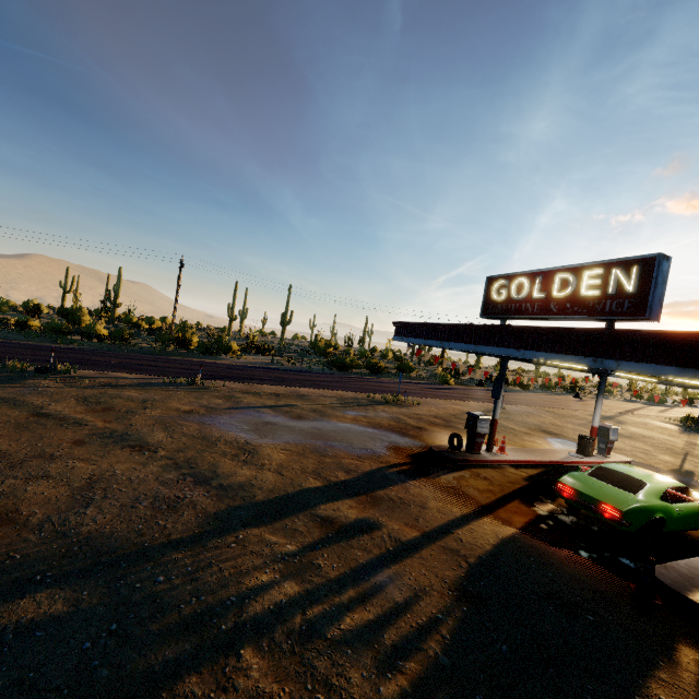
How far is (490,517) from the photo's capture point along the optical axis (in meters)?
8.65

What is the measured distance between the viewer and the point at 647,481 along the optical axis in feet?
29.3

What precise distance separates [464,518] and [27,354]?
23612 mm

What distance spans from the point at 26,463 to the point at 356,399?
1534 centimetres

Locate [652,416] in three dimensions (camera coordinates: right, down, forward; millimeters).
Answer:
(31815, 7051, 36688)

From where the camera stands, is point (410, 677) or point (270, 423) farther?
point (270, 423)

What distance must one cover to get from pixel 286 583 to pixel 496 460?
1021cm

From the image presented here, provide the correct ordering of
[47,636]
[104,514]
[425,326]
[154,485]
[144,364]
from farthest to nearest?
[144,364] → [425,326] → [154,485] → [104,514] → [47,636]

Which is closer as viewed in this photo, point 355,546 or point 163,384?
point 355,546

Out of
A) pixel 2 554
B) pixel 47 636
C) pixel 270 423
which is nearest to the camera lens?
pixel 47 636

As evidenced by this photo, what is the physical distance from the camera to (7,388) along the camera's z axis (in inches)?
515

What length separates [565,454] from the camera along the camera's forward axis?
51.3 ft

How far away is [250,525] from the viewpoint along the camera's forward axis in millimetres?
6723

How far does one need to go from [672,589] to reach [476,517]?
355 cm

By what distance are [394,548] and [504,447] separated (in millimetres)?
9152

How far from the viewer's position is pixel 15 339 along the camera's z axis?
81.1 feet

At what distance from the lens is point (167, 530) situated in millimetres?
6211

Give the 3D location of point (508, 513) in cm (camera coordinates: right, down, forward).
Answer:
(409, 423, 898)

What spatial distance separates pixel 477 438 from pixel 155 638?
11635mm

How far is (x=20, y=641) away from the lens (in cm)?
389

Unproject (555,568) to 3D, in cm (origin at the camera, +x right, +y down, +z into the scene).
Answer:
(403, 428, 684)

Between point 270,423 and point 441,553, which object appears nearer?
point 441,553

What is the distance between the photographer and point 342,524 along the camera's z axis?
7.20 m
